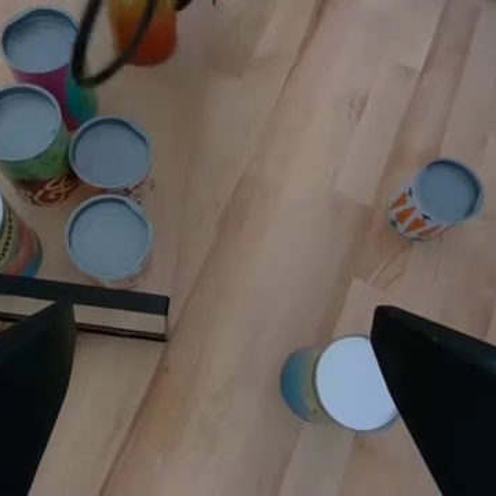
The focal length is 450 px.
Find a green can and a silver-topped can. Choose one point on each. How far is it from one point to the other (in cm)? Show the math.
Green can: pixel (19, 131), depth ≈ 32.3 cm
Silver-topped can: pixel (109, 150), depth ≈ 35.1 cm
Offset across the image ≈ 6.0 cm
Depth offset = 35.1 − 32.3 = 2.8 cm
Straight-line distance = √(offset across the image² + depth offset²) = √(6.0² + 2.8²) = 6.6 cm
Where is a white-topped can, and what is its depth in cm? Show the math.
Location: (335, 393)
Edges: (321, 346), (348, 427)
Size in the image = √((348 − 321)² + (427 − 346)²) = 85 px
True size ≈ 5.7 cm
Depth = focal length × true size ÷ size in the image = 450 × 5.7 ÷ 85 = 30.2 cm
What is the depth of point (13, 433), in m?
0.076
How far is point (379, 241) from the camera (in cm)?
44.7
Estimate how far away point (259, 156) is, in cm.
46.7
